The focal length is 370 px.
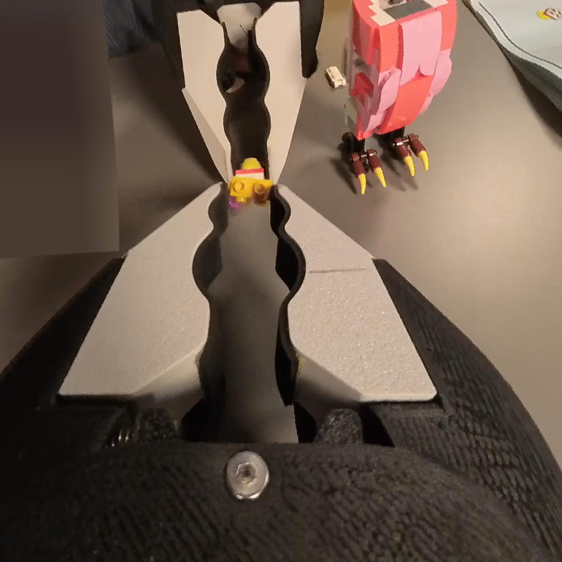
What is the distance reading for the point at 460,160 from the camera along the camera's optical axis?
8.09 inches

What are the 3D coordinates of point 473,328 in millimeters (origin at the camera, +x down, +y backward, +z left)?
(17, -166, -79)

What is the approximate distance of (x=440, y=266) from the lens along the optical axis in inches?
7.06

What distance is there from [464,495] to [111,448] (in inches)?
1.91

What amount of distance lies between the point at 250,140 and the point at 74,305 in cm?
18.5

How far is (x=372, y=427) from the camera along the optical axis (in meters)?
0.069

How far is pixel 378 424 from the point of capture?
6.8cm

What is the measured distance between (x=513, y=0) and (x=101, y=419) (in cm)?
38.0

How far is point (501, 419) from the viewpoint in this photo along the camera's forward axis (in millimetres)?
68

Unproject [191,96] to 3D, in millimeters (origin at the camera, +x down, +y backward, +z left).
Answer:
(-104, -184, 50)

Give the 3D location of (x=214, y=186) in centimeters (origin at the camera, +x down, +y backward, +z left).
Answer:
(-3.5, -12.4, 2.4)

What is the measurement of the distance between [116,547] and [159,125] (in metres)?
0.265

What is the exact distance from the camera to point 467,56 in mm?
245

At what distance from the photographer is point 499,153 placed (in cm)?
20.5

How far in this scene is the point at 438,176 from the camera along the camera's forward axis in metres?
0.202

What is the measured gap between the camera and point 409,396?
70mm
